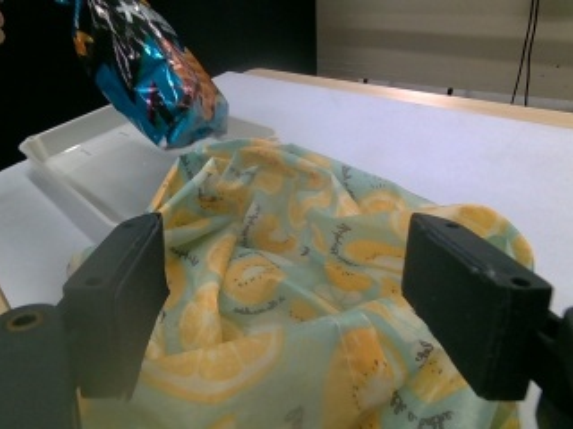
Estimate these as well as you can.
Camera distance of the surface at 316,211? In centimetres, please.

24.7 cm

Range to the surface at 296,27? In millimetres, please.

1380 mm

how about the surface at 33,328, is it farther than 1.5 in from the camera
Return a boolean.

true

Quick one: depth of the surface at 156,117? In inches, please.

12.8 in

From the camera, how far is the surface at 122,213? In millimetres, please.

403 mm

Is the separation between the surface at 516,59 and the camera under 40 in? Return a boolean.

false

